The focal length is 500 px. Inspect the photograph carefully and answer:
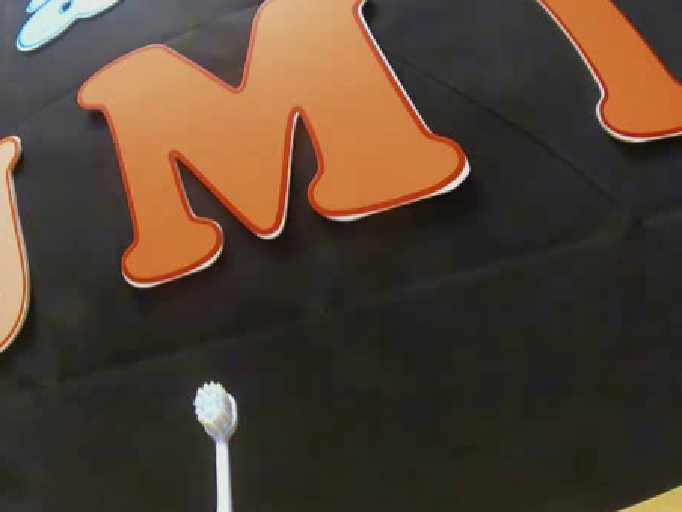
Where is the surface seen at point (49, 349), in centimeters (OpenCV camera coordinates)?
(-34.9, 12.2, 49.5)

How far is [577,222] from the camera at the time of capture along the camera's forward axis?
0.427 m

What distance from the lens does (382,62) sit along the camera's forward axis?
47.0 centimetres

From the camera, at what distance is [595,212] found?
424 millimetres

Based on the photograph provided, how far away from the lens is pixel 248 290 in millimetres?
469

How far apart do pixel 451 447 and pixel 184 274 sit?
13.10 inches

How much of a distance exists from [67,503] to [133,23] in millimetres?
727

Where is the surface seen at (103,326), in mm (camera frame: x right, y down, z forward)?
(-264, 87, 488)

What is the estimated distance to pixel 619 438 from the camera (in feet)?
1.293

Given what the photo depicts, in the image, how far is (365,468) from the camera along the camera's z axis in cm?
43.0

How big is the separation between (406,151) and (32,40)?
59.3cm

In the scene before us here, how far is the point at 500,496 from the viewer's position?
0.406 m

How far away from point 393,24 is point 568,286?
34.6 cm

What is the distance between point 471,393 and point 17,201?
1.960 ft

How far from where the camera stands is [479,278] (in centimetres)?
43.7

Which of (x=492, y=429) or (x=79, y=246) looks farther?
(x=79, y=246)

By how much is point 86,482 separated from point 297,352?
331 millimetres

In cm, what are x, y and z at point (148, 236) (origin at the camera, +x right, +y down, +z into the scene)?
(-20.3, -2.8, 48.8)

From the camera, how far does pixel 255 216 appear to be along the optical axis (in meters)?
0.473
